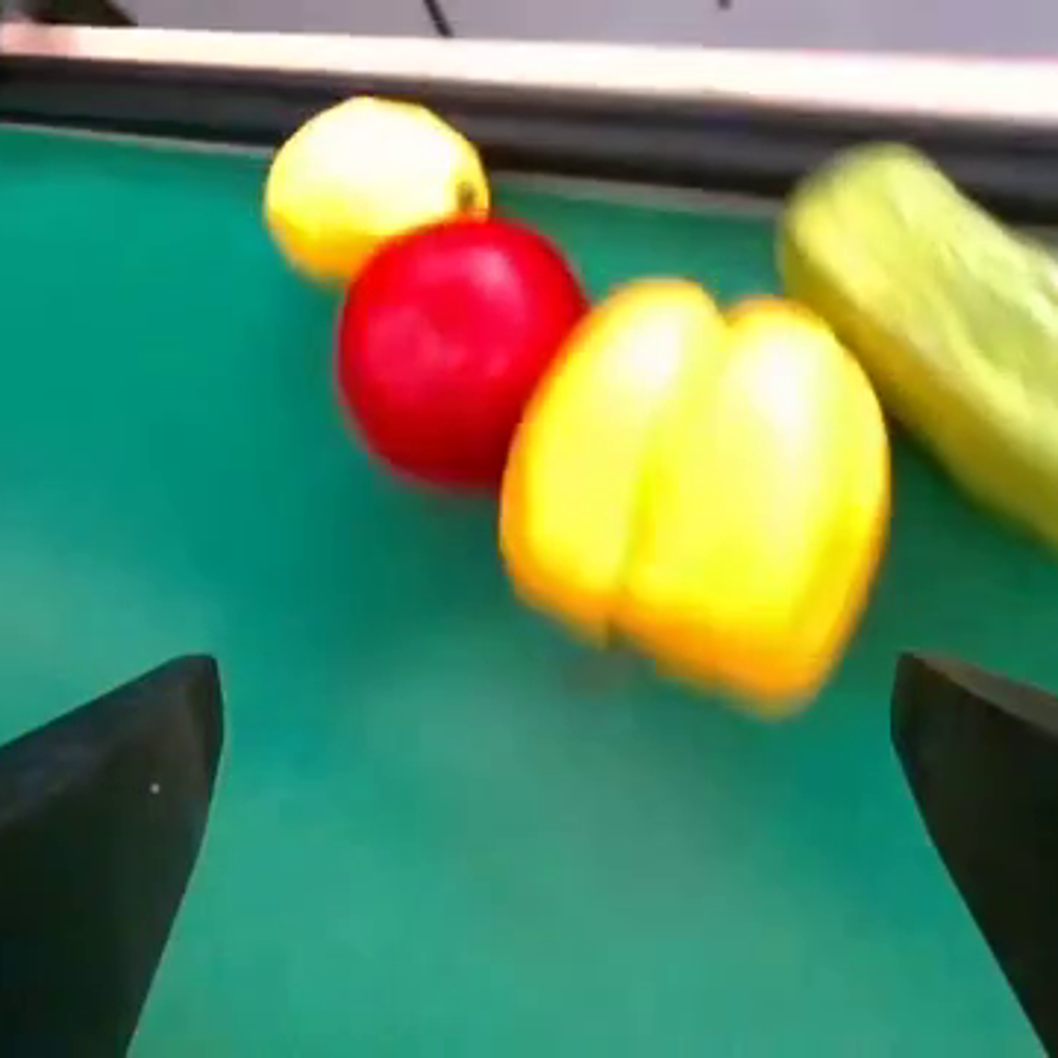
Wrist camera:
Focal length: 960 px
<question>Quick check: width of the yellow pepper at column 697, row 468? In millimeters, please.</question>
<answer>approximately 76 millimetres</answer>
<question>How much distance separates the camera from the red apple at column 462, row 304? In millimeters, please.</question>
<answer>approximately 223 millimetres</answer>
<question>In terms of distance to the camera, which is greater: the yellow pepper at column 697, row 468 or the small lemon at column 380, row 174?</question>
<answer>the small lemon</answer>
